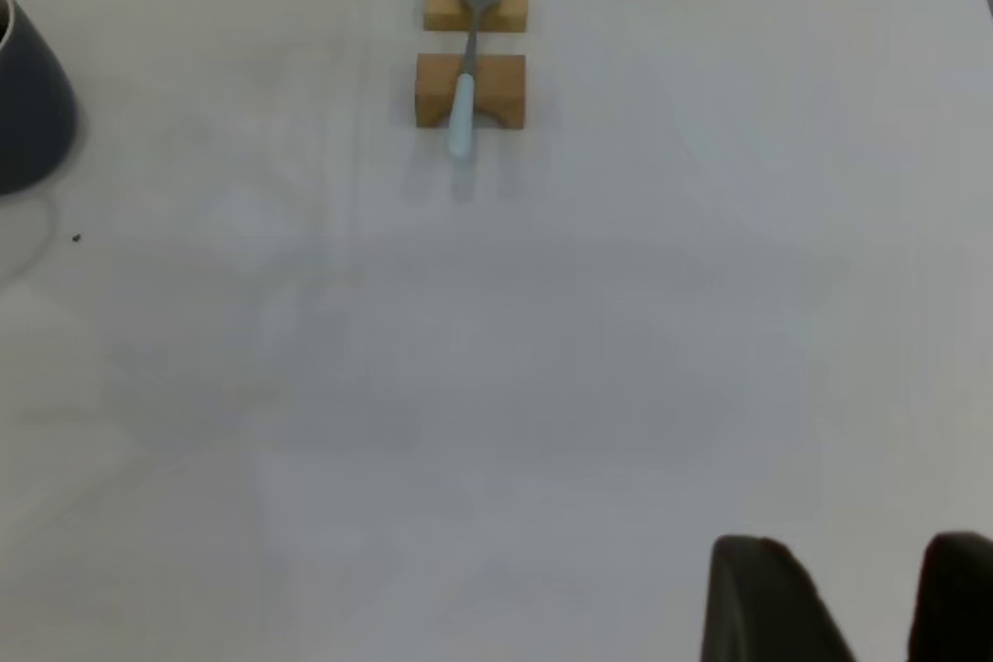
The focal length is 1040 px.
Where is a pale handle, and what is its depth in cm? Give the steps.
Pixel: (460, 143)
Endpoints: (459, 159), (463, 75)
Apparent size = √((463 − 459)² + (159 − 75)²) = 84 px
True size ≈ 4.7 cm
Depth = focal length × true size ÷ apparent size = 1040 × 4.7 ÷ 84 = 58.2 cm
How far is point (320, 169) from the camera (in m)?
0.58
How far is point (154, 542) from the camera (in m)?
0.47
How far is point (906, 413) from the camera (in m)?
0.50
